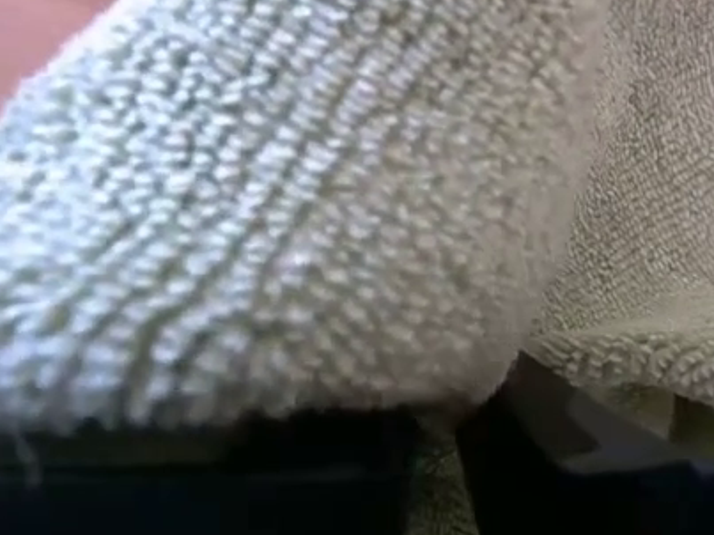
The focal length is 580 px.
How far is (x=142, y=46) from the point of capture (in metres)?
0.066

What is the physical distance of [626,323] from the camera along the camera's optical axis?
0.368 ft

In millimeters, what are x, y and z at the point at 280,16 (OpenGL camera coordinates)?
(-9, 29, -67)

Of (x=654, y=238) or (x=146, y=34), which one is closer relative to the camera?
(x=146, y=34)

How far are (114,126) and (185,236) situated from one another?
0.015m

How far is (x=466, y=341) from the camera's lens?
72 millimetres

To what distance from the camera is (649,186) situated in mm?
120

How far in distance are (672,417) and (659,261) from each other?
3.2 cm

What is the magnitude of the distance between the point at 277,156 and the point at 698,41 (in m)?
0.113

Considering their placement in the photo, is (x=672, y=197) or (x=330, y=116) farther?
(x=672, y=197)

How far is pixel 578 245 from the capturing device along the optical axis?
0.115 m

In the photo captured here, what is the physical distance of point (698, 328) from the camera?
4.30 inches

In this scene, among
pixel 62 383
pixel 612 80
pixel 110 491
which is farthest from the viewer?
pixel 612 80

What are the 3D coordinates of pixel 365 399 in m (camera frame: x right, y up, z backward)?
(0.001, -0.016, -0.070)

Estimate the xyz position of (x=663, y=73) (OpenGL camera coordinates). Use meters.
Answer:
(0.068, 0.043, -0.123)

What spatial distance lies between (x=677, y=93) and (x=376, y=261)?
98mm

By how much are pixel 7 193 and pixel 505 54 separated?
0.205 ft

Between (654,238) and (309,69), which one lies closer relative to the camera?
(309,69)

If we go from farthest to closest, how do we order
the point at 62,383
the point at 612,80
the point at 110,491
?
the point at 612,80 > the point at 62,383 > the point at 110,491

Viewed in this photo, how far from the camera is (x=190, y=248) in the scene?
6.1 centimetres

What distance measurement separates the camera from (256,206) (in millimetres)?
63

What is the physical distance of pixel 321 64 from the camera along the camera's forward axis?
2.64 inches

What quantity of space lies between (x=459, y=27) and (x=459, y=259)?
30 millimetres
